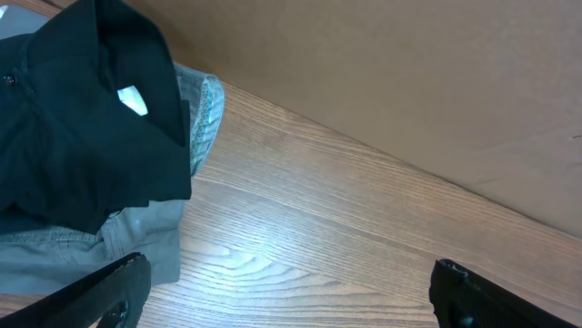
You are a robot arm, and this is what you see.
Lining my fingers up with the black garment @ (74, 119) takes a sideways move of 20.3 cm to the left.
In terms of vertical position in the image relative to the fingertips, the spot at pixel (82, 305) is further down.
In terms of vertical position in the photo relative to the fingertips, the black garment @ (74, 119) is further up.
